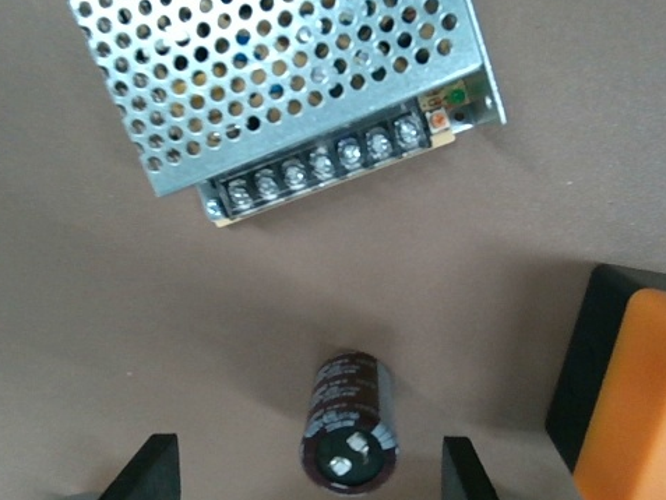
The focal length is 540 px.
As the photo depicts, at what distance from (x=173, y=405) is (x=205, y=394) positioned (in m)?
0.014

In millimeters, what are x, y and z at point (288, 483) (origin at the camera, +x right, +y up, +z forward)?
(-18, -95, 217)

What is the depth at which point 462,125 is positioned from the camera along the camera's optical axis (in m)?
0.178

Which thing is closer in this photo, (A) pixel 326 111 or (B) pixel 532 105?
(A) pixel 326 111

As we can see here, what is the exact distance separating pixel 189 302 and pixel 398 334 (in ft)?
0.257

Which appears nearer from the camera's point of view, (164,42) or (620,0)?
(164,42)

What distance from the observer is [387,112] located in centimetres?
15.7

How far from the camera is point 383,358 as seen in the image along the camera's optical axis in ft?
0.662

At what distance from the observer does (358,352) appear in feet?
0.660

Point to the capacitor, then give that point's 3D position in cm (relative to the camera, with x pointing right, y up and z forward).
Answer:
(348, 426), at (0.5, -5.2, 15.8)

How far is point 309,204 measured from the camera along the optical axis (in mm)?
189

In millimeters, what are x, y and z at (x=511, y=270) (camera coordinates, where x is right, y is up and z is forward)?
(63, -7, 191)

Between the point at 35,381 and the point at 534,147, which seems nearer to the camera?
the point at 534,147

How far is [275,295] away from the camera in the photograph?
198 mm

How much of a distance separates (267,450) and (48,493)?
0.098 m

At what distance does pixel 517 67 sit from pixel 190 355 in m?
0.154

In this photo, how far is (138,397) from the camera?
0.212 meters

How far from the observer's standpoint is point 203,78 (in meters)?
0.146
